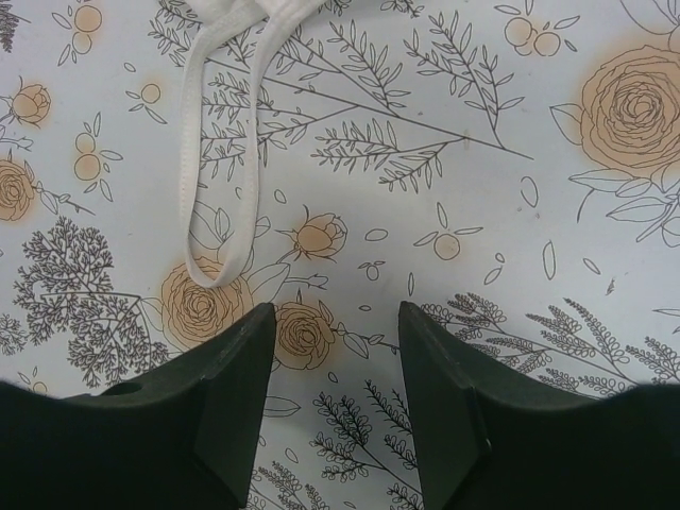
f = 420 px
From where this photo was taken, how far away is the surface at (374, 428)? 15.8 centimeters
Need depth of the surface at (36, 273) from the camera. 18.3 centimeters
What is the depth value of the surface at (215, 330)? 16.8 centimeters
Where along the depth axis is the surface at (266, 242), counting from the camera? 16.2 centimeters
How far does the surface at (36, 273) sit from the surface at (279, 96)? 13.3 centimeters
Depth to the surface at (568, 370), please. 14.4 centimeters
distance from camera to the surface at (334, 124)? 15.5 centimeters
